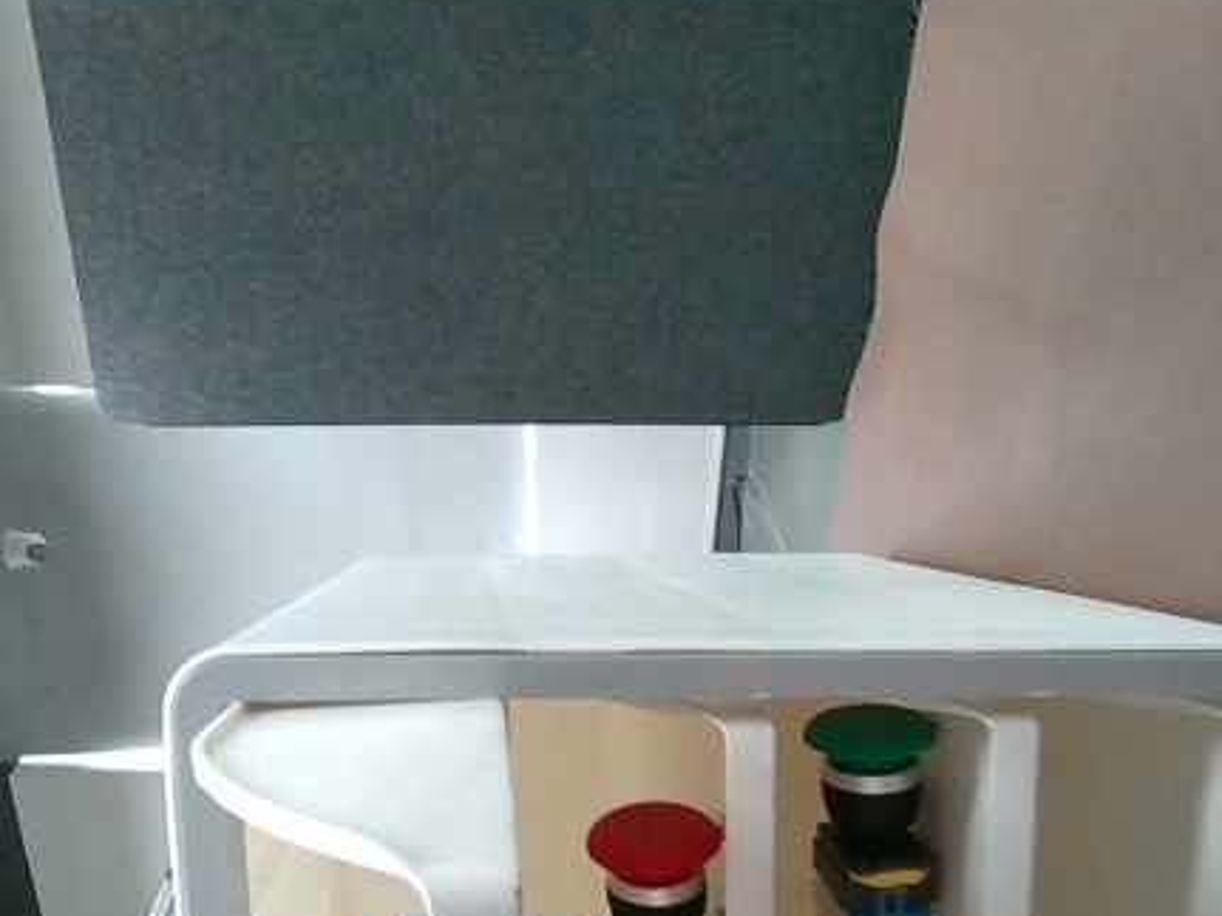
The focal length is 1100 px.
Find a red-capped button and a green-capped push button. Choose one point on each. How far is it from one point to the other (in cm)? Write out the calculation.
Red-capped button: pixel (653, 843), depth ≈ 32.0 cm
Green-capped push button: pixel (869, 738), depth ≈ 32.1 cm
Gap in the image plane ≈ 7.0 cm
Depth gap = 32.1 − 32.0 = 0.1 cm
Total distance = √(gap in the image plane² + depth gap²) = √(7.0² + 0.1²) = 7.0 cm
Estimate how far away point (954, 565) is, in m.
0.527
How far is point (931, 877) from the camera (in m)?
0.318
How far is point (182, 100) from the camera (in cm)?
241.6
